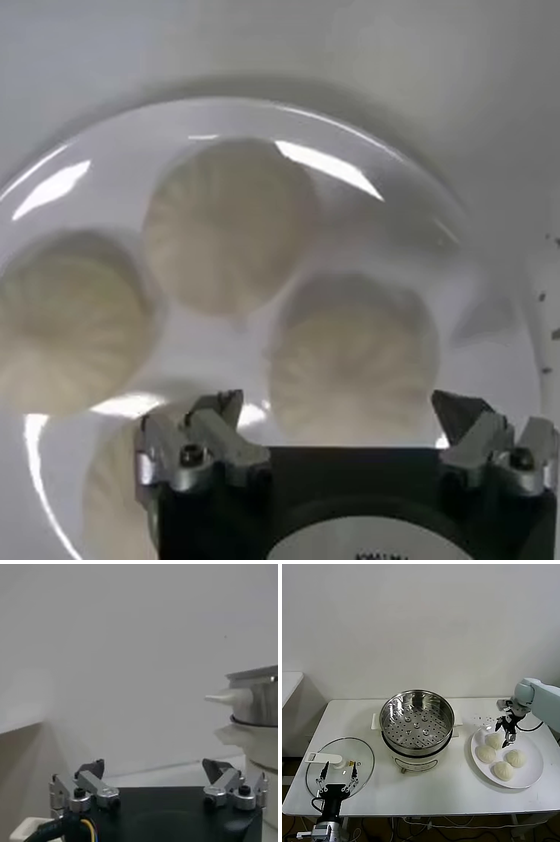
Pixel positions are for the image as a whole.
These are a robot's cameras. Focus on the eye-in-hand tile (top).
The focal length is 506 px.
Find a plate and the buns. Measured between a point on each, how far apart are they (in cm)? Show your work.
Plate: at (8, 198), depth ≈ 24.9 cm
Buns: at (227, 221), depth ≈ 23.0 cm
Offset in the image plane ≈ 11.4 cm
Depth offset = 24.9 − 23.0 = 1.9 cm
Straight-line distance = √(offset in the image plane² + depth offset²) = √(11.4² + 1.9²) = 11.6 cm
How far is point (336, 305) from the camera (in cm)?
26.6
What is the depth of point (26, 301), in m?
0.225
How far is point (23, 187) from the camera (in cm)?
25.0
